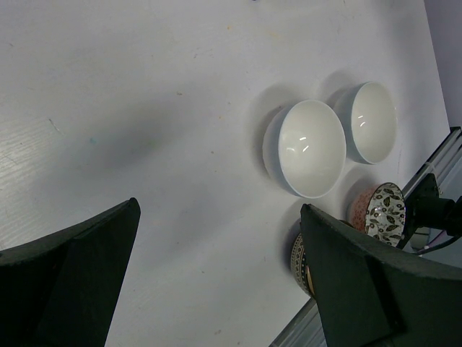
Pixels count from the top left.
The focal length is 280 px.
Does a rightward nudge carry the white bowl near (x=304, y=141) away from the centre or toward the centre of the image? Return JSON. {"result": "away from the centre"}
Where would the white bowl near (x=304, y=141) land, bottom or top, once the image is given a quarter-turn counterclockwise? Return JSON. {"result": "top"}
